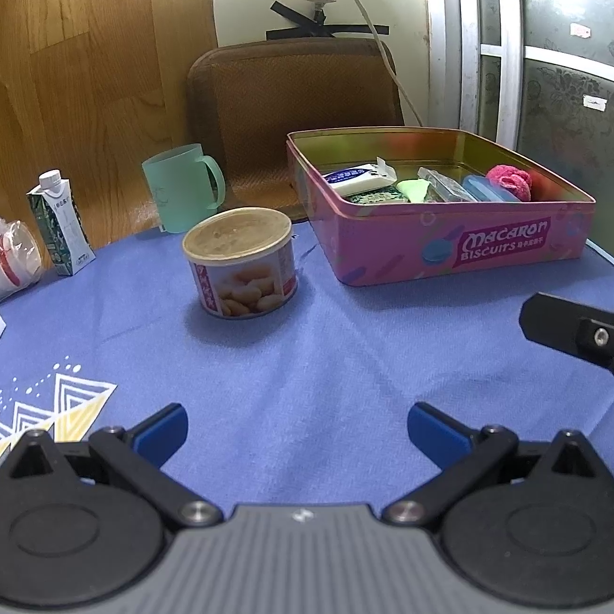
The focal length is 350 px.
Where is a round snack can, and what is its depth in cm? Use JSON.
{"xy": [242, 262], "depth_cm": 22.3}
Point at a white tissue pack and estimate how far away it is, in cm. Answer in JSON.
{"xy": [360, 178], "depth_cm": 35.5}
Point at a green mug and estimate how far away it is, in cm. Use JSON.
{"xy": [183, 187], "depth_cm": 36.9}
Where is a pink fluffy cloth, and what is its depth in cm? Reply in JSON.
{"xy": [510, 182], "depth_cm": 34.5}
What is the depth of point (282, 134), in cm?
45.5
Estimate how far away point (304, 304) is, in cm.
25.0
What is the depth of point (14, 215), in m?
0.356
